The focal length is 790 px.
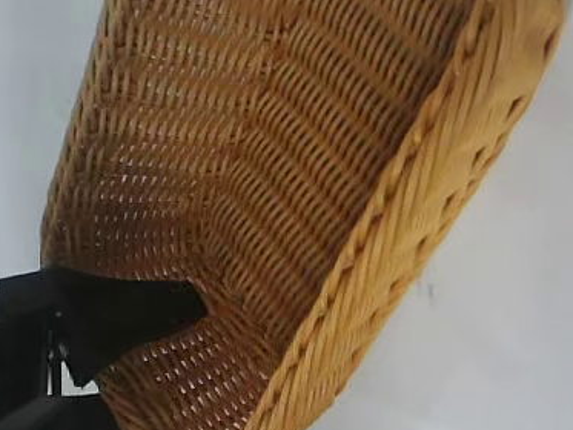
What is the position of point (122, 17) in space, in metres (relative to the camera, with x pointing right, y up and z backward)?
(-0.070, 0.085, -0.351)

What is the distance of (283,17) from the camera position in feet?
1.24

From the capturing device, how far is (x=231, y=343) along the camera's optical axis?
40.0 centimetres

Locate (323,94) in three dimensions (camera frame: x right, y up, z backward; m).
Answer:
(0.018, 0.056, -0.365)

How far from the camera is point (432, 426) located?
33.0 centimetres

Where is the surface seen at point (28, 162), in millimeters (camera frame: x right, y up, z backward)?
(-192, 39, -614)

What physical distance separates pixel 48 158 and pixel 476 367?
387 millimetres

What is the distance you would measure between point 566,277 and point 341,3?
0.16 m

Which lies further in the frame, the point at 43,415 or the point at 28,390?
the point at 28,390

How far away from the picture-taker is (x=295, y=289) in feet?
1.26

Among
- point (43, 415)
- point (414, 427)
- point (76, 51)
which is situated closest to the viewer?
point (43, 415)

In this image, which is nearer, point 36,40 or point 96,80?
point 96,80

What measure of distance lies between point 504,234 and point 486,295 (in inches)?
1.06

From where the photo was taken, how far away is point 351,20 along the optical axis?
350 millimetres

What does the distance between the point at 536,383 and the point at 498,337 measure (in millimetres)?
23

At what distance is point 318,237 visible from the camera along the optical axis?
37.1 centimetres

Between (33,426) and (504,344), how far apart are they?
228 millimetres

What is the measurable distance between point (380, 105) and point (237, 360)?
148mm

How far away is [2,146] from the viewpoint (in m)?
0.65

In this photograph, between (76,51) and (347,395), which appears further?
(76,51)

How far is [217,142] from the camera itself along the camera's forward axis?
405 millimetres

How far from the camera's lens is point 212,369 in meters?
0.39

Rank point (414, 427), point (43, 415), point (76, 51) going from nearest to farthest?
point (43, 415) → point (414, 427) → point (76, 51)
